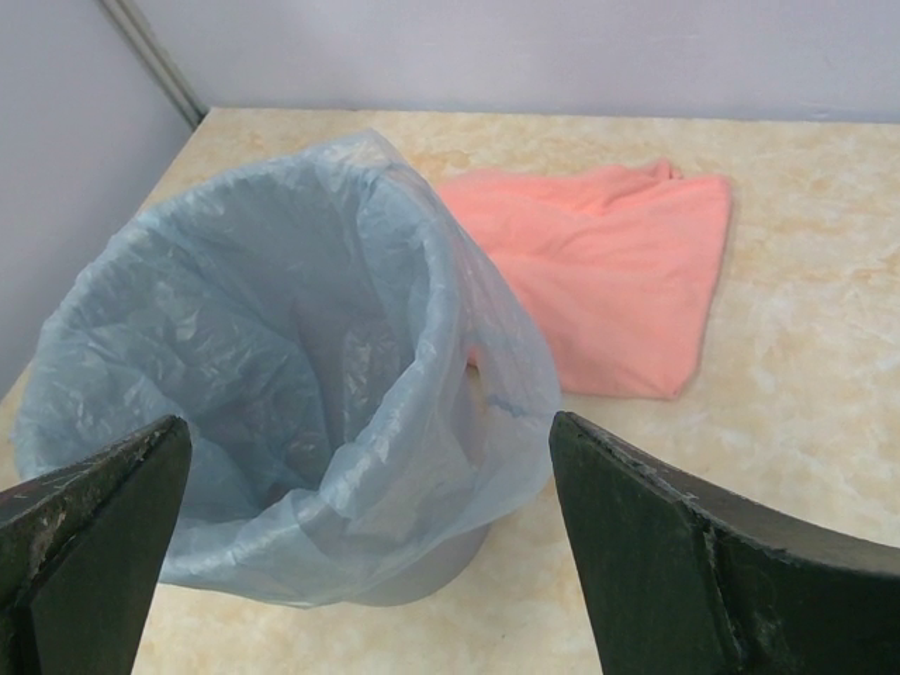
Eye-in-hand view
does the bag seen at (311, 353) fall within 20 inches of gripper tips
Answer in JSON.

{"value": true}

